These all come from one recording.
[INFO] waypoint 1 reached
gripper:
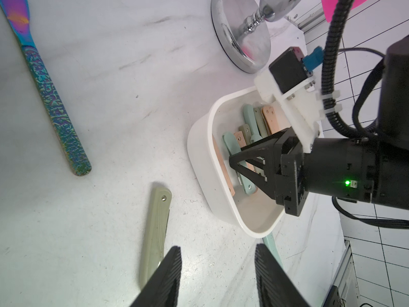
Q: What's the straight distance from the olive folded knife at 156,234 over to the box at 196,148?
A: 9.4 centimeters
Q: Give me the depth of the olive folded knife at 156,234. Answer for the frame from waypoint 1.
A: 18.0 centimeters
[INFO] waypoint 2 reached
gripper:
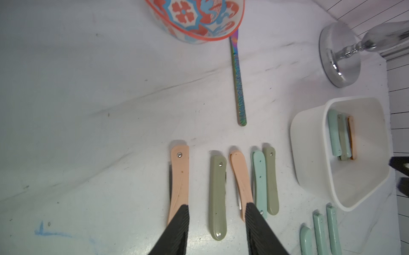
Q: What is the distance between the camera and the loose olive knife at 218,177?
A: 18.5 centimeters
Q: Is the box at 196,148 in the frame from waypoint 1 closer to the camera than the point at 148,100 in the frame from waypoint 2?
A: No
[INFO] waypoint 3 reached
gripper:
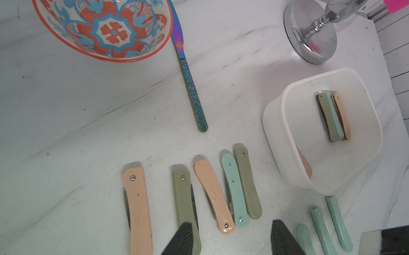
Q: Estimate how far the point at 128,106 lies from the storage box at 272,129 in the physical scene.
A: 20.4 centimeters
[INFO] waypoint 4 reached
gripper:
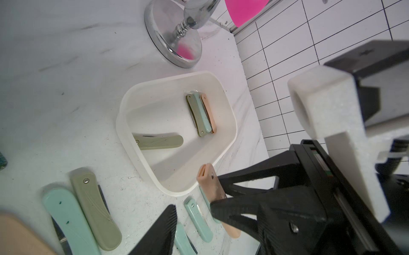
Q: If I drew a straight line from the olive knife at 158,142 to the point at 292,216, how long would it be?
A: 22.4 centimeters
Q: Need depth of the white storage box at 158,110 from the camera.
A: 28.0 centimeters
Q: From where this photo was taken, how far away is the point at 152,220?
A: 23.1 centimeters
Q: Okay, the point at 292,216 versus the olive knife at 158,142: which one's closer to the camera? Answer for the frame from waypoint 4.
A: The point at 292,216
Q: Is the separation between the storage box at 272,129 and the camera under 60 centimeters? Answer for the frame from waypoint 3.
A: Yes
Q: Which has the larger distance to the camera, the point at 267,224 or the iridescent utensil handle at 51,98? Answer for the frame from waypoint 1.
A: The point at 267,224
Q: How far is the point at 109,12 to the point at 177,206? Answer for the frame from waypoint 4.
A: 34.5 centimeters
